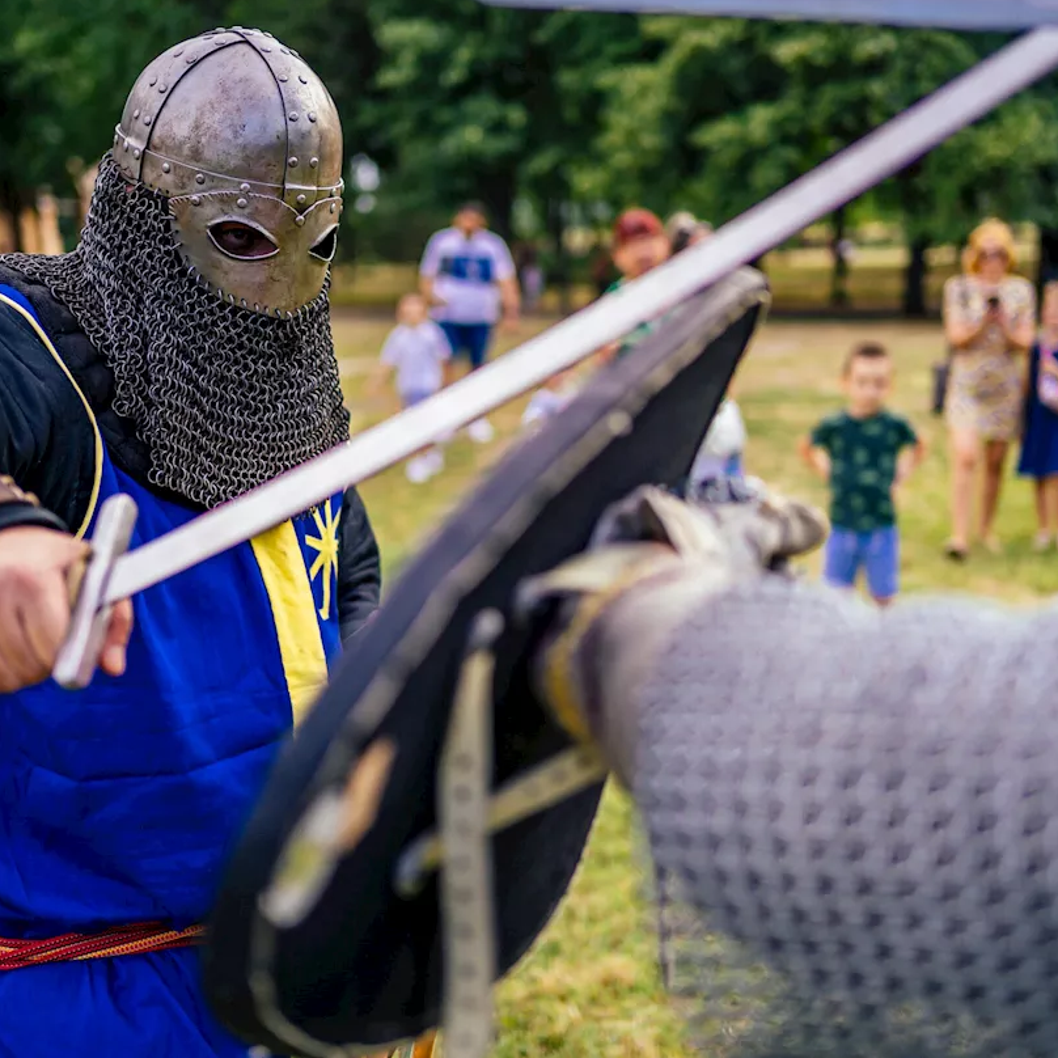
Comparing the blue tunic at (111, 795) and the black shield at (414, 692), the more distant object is the blue tunic.
